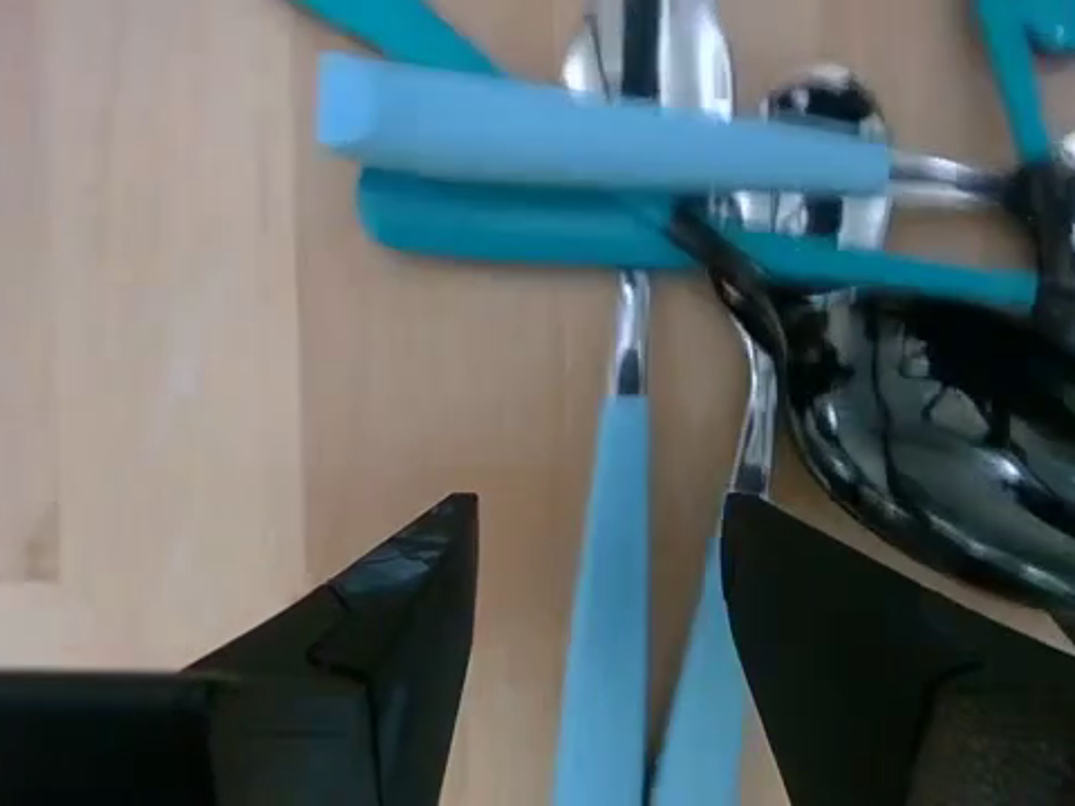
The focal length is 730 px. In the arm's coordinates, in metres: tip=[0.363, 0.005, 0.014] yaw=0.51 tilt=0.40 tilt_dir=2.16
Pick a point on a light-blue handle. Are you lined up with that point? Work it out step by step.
Light-blue handle: at (608, 558)
Where the gripper would land: (594, 525)
Gap right in the picture ≈ 0.002 m
Gap up in the picture ≈ -0.006 m
Picture right, in the arm's axes = (cos(yaw), sin(yaw)) = (cos(0.51), sin(0.51)) = (0.873, 0.488)
Picture up, in the arm's axes = (-sin(yaw), cos(yaw)) = (-0.488, 0.873)
Move = gap right * picture right + gap up * picture up = 0.002 * (0.873, 0.488) + (-0.006) * (-0.488, 0.873) = (0.005, -0.004) m
New position = tip + move = (0.363, 0.005) + (0.005, -0.004) = (0.368, 0.001) m
Distance to move = sqrt(0.005^2 + (-0.004)^2) = 0.006 m
Lined up (within 0.02 m)? 0.006 < 0.02, so yes
